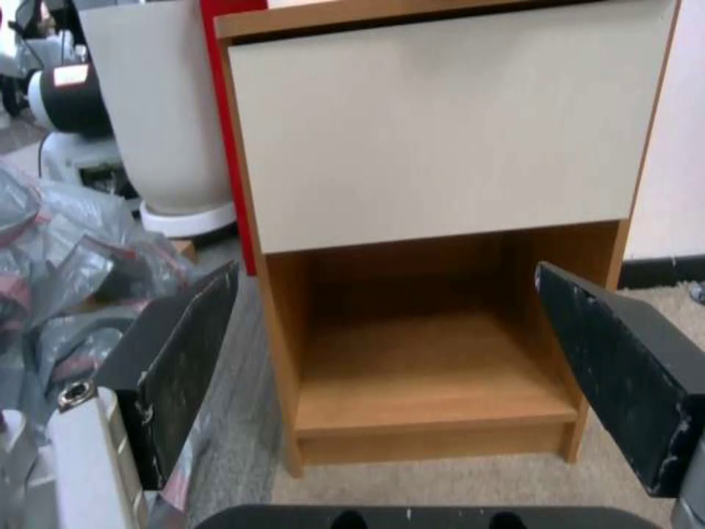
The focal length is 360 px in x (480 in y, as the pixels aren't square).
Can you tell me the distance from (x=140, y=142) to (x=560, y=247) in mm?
970

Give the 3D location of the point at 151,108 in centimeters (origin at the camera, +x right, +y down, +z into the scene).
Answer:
(-49.6, -28.6, 89.7)

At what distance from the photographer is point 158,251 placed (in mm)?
786

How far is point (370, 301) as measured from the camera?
2.218ft

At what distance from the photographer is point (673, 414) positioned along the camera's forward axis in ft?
0.23

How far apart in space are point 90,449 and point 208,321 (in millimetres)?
42

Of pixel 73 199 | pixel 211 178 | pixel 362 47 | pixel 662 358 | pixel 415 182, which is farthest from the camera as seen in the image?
pixel 211 178

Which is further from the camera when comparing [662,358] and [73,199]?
[73,199]

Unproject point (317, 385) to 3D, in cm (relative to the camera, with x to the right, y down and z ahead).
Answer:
(-5.1, 13.6, 53.6)

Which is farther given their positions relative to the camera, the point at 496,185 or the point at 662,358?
the point at 496,185

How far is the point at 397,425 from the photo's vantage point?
0.48m

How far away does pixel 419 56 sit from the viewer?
29.5cm

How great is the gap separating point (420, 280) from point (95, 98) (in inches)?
43.31

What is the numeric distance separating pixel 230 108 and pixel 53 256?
0.44m

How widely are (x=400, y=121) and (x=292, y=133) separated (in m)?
0.09

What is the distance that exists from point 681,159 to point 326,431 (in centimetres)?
72.9

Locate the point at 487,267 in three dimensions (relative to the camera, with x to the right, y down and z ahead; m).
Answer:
(0.265, 0.007, 0.711)

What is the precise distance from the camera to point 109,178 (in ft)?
4.23

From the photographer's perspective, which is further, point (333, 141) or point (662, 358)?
point (333, 141)

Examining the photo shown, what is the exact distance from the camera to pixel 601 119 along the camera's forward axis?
0.31m

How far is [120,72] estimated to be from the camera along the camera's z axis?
2.882ft

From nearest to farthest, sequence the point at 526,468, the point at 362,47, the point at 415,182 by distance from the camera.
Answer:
the point at 362,47, the point at 415,182, the point at 526,468

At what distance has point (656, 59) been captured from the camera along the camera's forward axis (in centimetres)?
29.4
